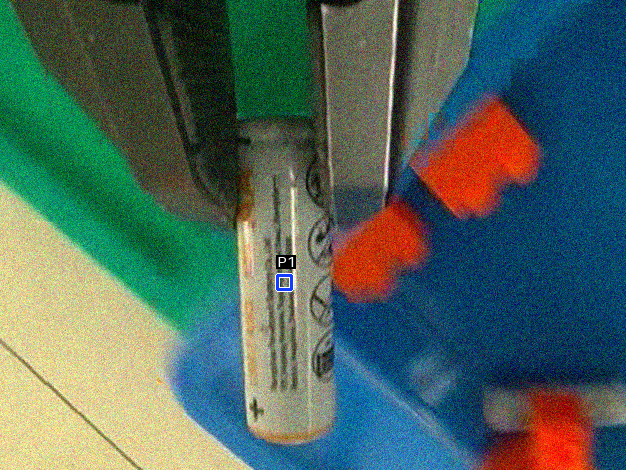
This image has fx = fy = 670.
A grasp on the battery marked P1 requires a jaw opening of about 1.3 cm.
